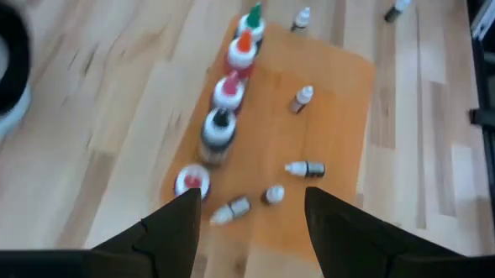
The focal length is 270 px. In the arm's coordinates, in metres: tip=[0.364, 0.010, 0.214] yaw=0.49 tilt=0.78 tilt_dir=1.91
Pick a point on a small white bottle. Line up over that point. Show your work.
Small white bottle: pixel (302, 99)
Going straight down, the gripper lands at: (213, 248)
Error right in the picture: about 0.105 m
Error up in the picture: about 0.176 m
Picture right, in the arm's axes = (cos(yaw), sin(yaw)) = (cos(0.49), sin(0.49)) = (0.882, 0.471)
Picture up, in the arm's axes = (-sin(yaw), cos(yaw)) = (-0.471, 0.882)
Move = error right * picture right + error up * picture up = 0.105 * (0.882, 0.471) + 0.176 * (-0.471, 0.882) = (0.010, 0.205) m
Target = tip + move = (0.364, 0.010) + (0.010, 0.205) = (0.374, 0.215) m
Distance to move = sqrt(0.010^2 + 0.205^2) = 0.205 m
Lined up to begin with (within 0.02 m)? 0.205 >= 0.02, so no
